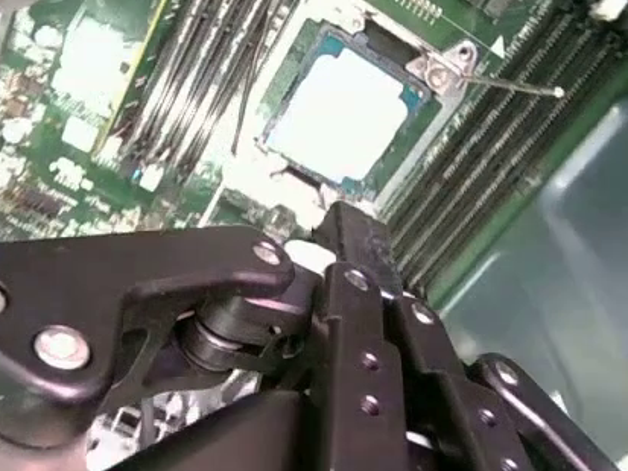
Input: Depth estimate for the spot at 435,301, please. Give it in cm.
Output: About 29.8 cm
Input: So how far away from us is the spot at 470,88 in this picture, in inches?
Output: About 10.0 in
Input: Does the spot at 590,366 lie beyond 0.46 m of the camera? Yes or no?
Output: No
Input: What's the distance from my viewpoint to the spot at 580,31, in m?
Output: About 0.240 m
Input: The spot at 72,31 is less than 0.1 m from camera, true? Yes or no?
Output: No
